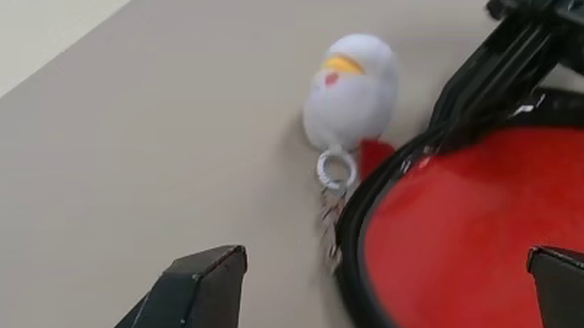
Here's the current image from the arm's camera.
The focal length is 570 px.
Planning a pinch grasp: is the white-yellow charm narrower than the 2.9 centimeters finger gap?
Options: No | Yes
No
